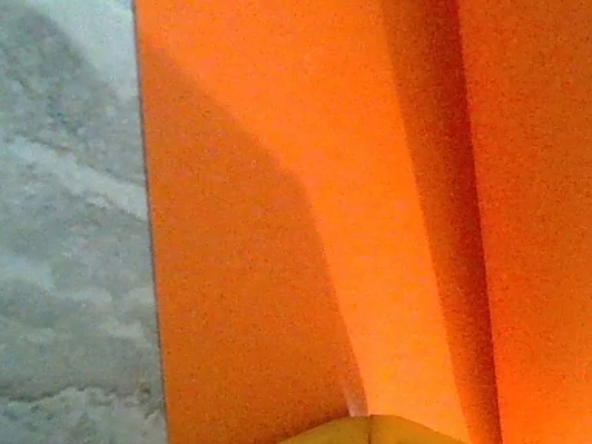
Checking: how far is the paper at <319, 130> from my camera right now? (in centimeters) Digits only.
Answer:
7
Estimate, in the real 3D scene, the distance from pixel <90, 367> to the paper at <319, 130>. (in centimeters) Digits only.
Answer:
4
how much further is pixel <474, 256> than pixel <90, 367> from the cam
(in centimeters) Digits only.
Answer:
3
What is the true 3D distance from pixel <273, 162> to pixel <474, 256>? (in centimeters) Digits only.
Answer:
4
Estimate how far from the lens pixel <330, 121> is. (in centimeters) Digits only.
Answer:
8
